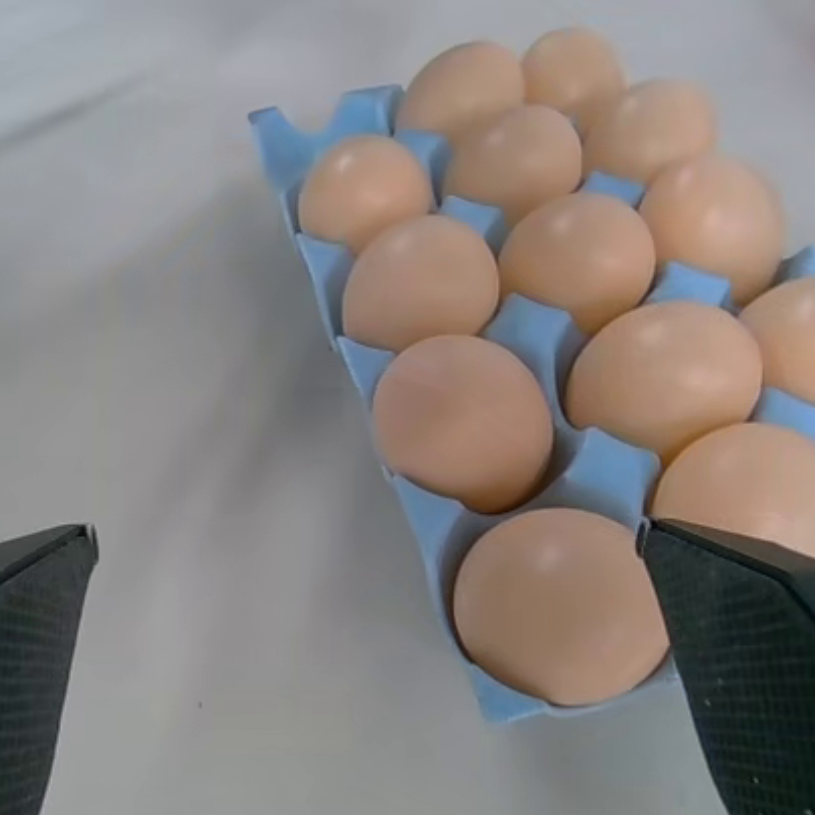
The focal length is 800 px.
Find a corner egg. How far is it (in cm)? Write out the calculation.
Position in the image: (368, 182)
Edges: (299, 225), (416, 158)
Size in the image = sqrt((416 - 299)^2 + (225 - 158)^2) = 135 px
Real size ≈ 3.9 cm
Distance = focal length * real size / size in the image = 800 * 3.9 / 135 = 23.1 cm
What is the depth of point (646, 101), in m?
0.242
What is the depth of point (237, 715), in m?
0.177
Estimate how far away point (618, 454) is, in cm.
17.2
